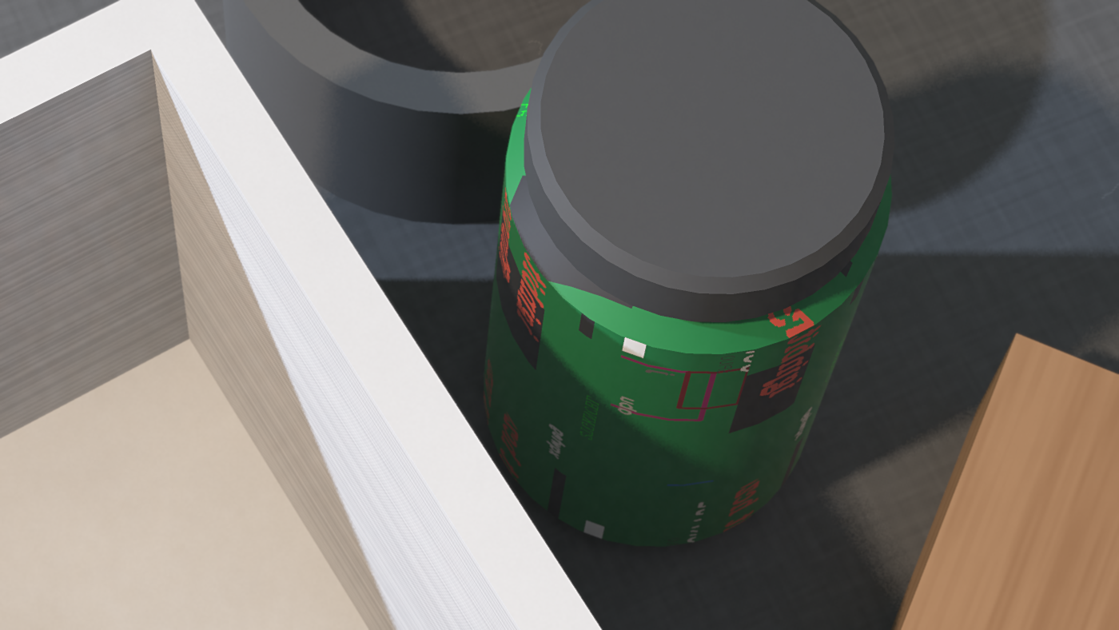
Query: What distance separates the spot at (571, 472) from the camera?
Result: ~53.6 cm
Query: Range to the jar at (681, 258)?
Result: ~45.7 cm
Query: Roughly how far is the jar at (681, 258) from the spot at (543, 465) in the actual scene?
Result: ~9.6 cm
Query: ok so the spot at (508, 552) and the spot at (89, 341), which one is further away from the camera in this shot
Result: the spot at (89, 341)
